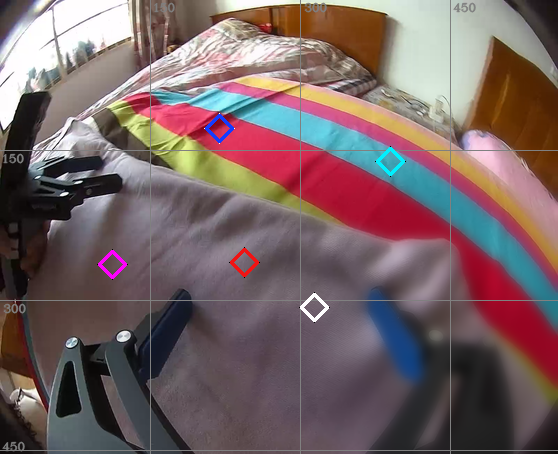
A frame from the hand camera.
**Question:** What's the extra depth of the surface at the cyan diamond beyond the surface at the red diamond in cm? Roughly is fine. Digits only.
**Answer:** 7

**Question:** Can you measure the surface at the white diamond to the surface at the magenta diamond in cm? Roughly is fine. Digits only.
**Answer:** 14

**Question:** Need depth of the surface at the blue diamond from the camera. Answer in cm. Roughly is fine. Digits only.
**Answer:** 23

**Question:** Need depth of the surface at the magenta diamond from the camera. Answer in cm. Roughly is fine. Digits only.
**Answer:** 12

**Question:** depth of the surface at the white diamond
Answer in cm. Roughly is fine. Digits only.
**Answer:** 11

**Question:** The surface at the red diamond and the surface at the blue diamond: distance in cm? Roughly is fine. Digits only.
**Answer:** 19

